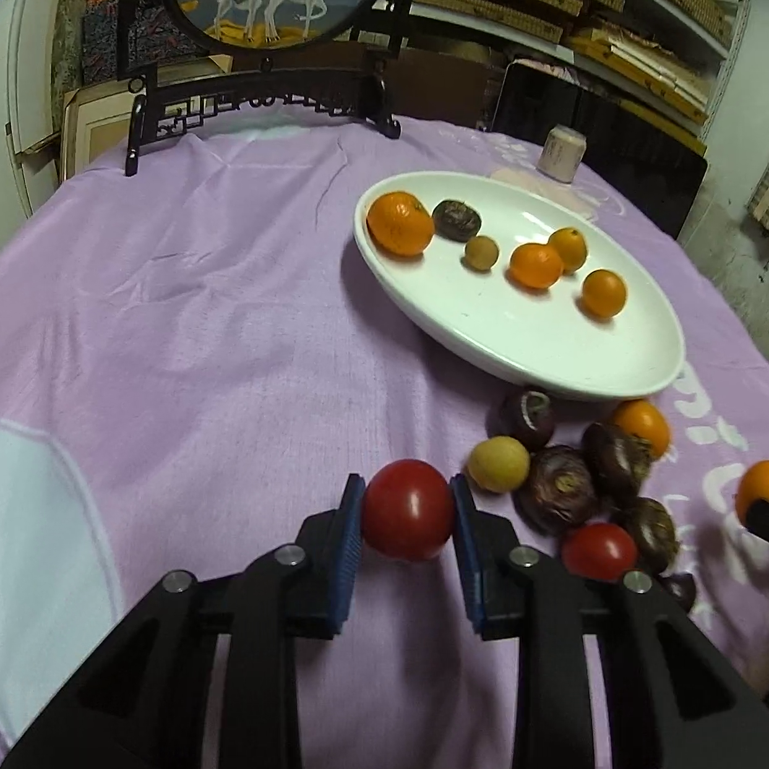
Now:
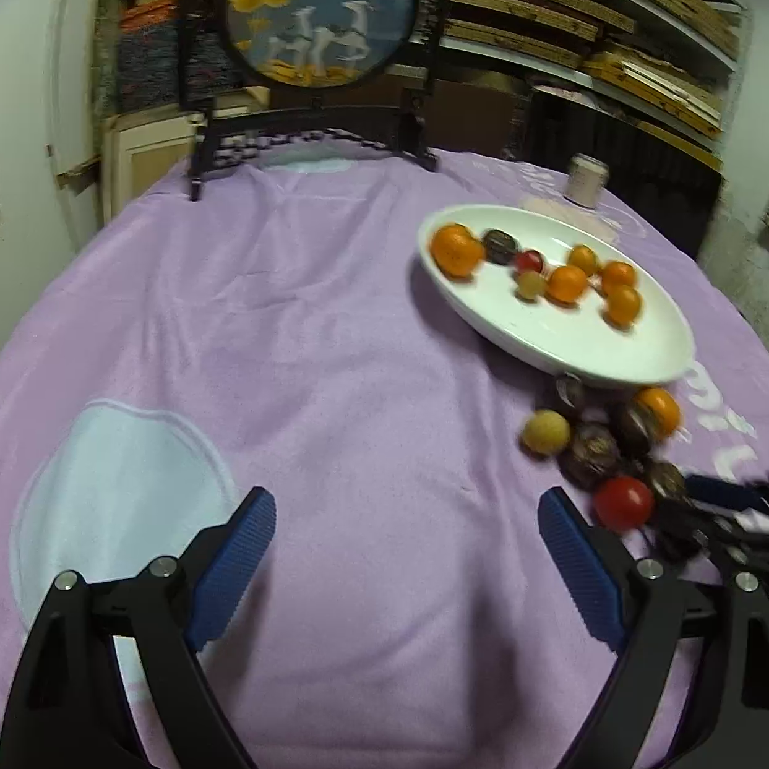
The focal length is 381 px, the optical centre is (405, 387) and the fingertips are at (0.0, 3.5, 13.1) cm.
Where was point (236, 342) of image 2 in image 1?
[131, 343]
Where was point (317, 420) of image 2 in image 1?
[201, 451]
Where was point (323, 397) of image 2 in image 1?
[211, 420]
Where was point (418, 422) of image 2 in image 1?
[332, 448]
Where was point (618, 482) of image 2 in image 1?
[592, 530]
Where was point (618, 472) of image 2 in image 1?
[592, 517]
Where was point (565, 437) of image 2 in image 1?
[524, 471]
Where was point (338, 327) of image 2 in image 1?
[247, 321]
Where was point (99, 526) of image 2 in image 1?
out of view
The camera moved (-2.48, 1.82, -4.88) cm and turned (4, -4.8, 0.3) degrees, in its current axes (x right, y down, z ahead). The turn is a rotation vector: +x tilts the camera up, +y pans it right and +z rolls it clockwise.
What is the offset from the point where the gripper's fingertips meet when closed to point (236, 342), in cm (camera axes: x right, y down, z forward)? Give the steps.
Match in image 1: (131, 343)
Lens distortion: too large to triangulate
Depth by eye: about 22.3 cm
Right of the camera: about -10.7 cm
Down from the camera: about -2.8 cm
From the fingertips = (right, down, depth) - fingertips = (-10.7, -2.8, 22.3) - (0.0, 3.5, 13.1) = (-10.7, -6.3, 9.2) cm
Would closing now pinch that exact spot? no
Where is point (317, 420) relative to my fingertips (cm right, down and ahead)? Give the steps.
Match in image 1: (201, 451)
Lens distortion: too large to triangulate
Depth by eye: about 19.1 cm
Right of the camera = (x - centre x) * depth / focal length = (317 - 405) * 19.1 / 381 = -4.4 cm
Down from the camera = (y - centre y) * depth / focal length = (420 - 387) * 19.1 / 381 = 1.7 cm
From the fingertips = (right, down, depth) - fingertips = (-4.4, 1.7, 19.1) - (0.0, 3.5, 13.1) = (-4.4, -1.8, 6.0) cm
Would closing now pinch that exact spot? no
